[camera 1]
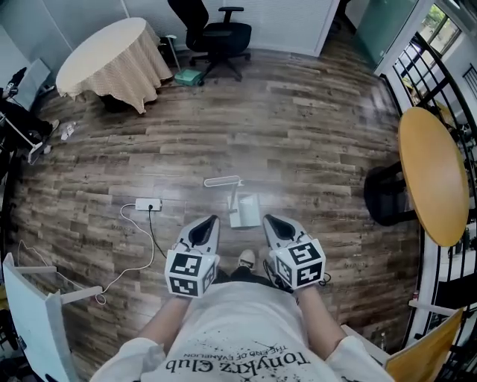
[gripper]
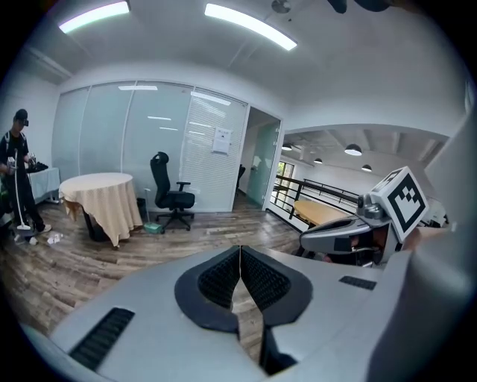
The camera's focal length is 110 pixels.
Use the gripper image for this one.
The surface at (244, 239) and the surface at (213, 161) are 4.9 feet apart.
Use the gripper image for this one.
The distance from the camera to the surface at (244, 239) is 5.4 feet.
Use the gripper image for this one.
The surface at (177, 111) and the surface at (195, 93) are 1.6 feet apart.
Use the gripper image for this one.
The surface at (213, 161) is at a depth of 6.8 feet.
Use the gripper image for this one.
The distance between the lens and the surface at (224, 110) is 6.2 feet.
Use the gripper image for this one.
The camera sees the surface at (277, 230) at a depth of 6.8 feet.
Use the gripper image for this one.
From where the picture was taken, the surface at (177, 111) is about 5.1 feet away.
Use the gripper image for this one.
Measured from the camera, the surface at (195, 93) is 5.2 feet away.
